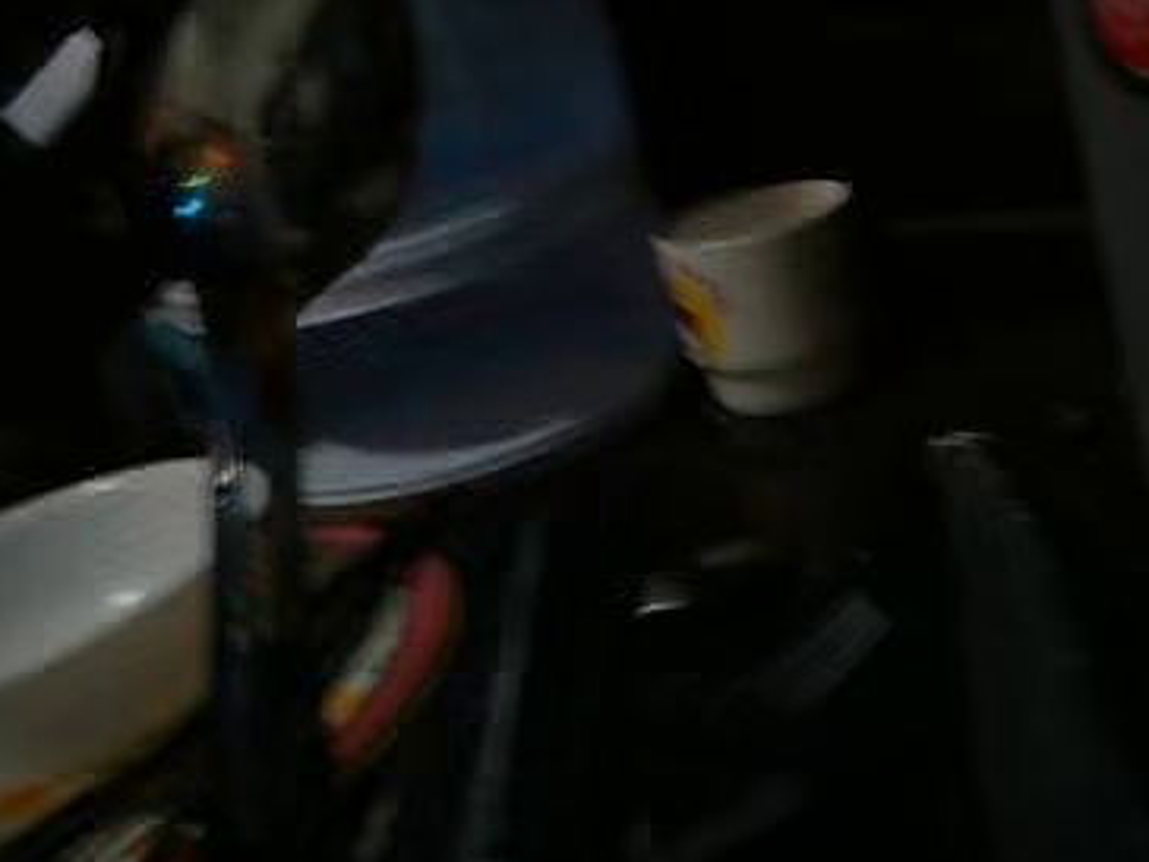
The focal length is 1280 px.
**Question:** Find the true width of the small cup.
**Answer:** approx. 79mm

